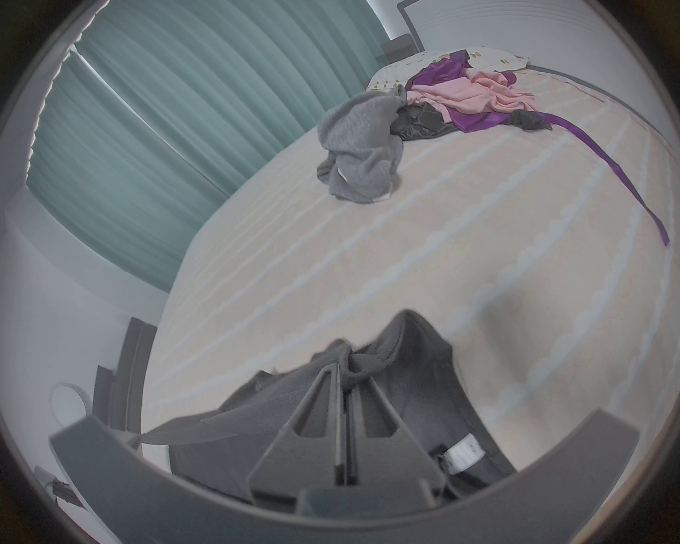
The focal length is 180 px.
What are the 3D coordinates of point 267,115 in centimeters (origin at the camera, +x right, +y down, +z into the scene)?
(-49.5, -107.4, 97.2)

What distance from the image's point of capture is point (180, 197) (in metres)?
1.18

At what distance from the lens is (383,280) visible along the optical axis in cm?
19.1

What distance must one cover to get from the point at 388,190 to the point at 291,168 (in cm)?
47.7

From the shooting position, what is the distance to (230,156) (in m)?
1.10

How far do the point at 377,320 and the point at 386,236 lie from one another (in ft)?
0.34

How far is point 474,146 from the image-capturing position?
0.21 m

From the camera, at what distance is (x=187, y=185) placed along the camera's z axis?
1.14 m

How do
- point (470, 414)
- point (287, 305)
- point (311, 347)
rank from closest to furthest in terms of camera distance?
point (470, 414) < point (311, 347) < point (287, 305)

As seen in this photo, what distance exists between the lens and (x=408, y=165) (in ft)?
0.88

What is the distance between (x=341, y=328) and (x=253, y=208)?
0.55 meters

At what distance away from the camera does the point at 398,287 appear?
0.583 ft

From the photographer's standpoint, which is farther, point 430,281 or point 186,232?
point 186,232

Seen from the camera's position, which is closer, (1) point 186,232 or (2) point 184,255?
(1) point 186,232

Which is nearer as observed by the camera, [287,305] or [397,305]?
[397,305]

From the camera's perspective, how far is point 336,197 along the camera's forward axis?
0.32 metres

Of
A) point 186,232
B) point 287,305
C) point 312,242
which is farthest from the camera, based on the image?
point 186,232

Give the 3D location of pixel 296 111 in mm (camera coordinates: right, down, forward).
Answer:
(-299, -1113, 1009)

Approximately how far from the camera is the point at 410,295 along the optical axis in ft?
0.55

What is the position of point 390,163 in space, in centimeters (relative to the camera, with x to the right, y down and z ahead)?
(7.0, -14.9, 22.5)

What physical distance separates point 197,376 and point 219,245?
44.7 centimetres

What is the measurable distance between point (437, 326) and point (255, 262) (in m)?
0.34

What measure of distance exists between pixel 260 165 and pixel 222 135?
371 millimetres
